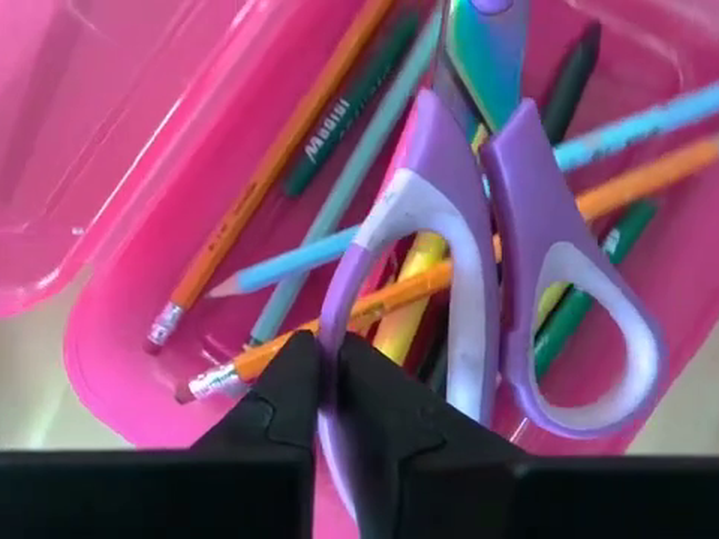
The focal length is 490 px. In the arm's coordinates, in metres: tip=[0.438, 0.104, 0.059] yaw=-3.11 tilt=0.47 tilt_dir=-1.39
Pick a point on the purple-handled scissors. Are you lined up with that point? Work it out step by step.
Purple-handled scissors: pixel (511, 225)
Going straight down, the gripper lands at: (333, 350)
Error right in the image ≈ 0.035 m
Error up in the image ≈ 0.026 m
Image right, in the arm's axes = (cos(yaw), sin(yaw)) = (cos(-3.11), sin(-3.11)) = (-1.000, -0.032)
Image up, in the arm's axes = (-sin(yaw), cos(yaw)) = (0.032, -1.000)
Move = error right × image right + error up × image up = 0.035 × (-1.000, -0.032) + 0.026 × (0.032, -1.000) = (-0.034, -0.027) m
Target = tip + move = (0.438, 0.104) + (-0.034, -0.027) = (0.404, 0.077) m
Distance to move = √((-0.034)² + (-0.027)²) = 0.043 m
Lined up (within 0.02 m)? 0.043 ≥ 0.02, so no
